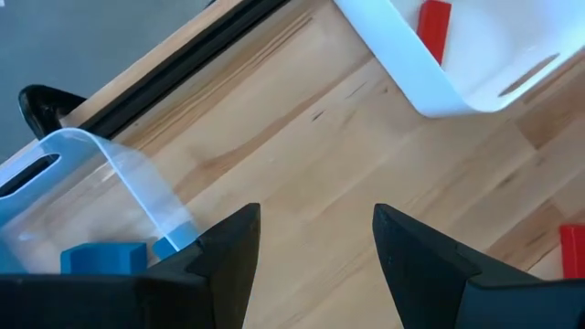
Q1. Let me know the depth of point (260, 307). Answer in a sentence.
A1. The camera is 28.9 cm from point (260, 307).

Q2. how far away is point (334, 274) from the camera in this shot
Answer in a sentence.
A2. It's about 29.2 cm away.

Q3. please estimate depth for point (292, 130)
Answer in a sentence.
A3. Its depth is about 29.2 cm.

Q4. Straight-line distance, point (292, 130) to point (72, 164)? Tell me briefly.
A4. 20.1 cm or so.

